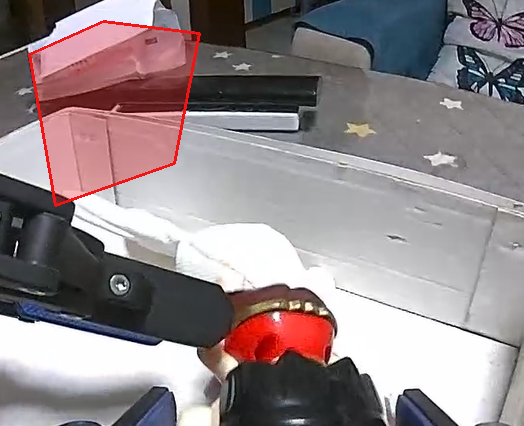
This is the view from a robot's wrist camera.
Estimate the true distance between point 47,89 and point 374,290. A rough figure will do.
Roughly 15 in

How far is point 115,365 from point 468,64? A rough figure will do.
Roughly 55 in

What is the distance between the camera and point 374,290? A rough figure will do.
Roughly 11 in

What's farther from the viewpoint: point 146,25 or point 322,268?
Point 146,25

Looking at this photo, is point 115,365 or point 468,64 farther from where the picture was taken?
Point 468,64

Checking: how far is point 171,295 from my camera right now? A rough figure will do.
Roughly 6 in

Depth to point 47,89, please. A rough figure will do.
Roughly 20 in

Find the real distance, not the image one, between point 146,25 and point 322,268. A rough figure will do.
Roughly 11 in

